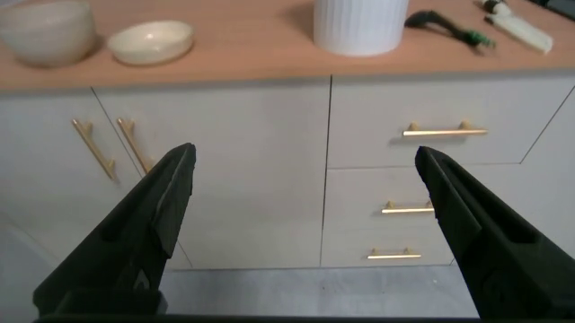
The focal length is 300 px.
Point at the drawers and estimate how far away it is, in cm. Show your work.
Position in the image: (467, 108)
Opposite edges: (330, 123), (551, 118)
Size in the image = √((551 - 330)² + (123 - 118)²) = 221 px
True size ≈ 36.6 cm
Distance from the camera = focal length · true size / size in the image = 300 · 36.6 / 221 = 49.7 cm
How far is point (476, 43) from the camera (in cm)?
42.5
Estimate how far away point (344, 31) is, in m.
0.398
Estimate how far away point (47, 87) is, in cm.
42.4
